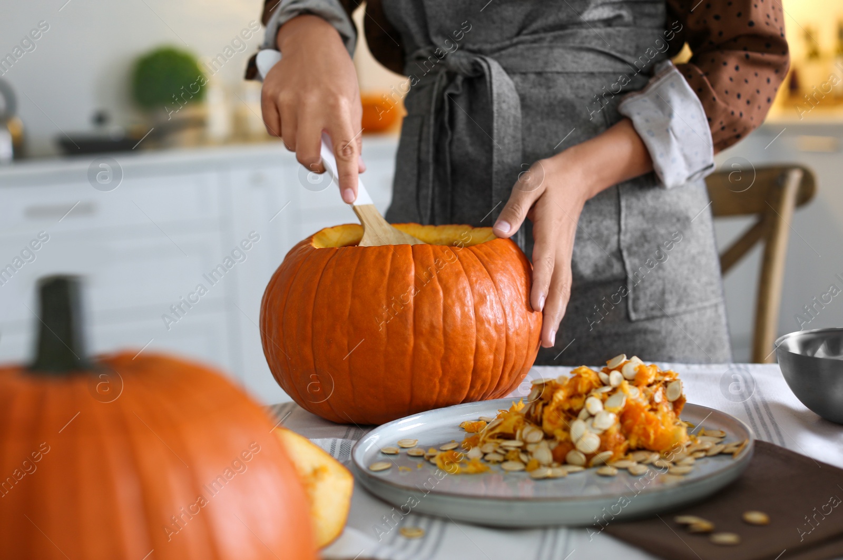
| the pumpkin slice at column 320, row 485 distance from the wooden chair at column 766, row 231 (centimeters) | 110.0 |
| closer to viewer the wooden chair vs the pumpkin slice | pumpkin slice |
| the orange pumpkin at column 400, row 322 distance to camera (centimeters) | 87.1 |
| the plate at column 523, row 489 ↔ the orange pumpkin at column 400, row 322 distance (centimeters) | 21.2 |
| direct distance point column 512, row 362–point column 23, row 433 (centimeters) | 46.3 |
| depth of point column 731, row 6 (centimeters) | 102.8 |
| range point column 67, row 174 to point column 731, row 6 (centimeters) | 154.9 |
